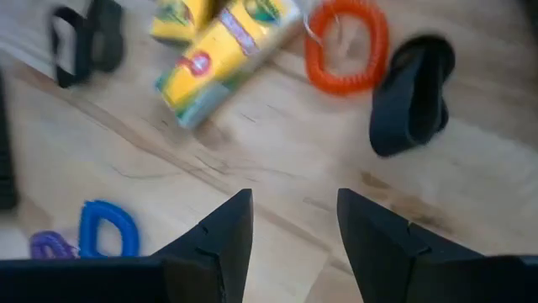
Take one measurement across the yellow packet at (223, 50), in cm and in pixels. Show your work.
Physical size ≈ 3.6 cm
Endpoints: (204, 32), (249, 75)
Apparent size = sqrt((249 - 204)^2 + (75 - 32)^2) = 62 px
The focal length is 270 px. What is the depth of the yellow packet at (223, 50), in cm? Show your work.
Depth = focal length * physical size / apparent size = 270 * 3.6 / 62 = 15.7 cm
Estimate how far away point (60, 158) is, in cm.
21.8
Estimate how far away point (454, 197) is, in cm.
13.4
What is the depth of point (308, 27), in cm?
15.4
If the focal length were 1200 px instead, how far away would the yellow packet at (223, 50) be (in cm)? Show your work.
Depth = focal length * physical size / apparent size = 1200 * 3.6 / 62 = 69.7 cm
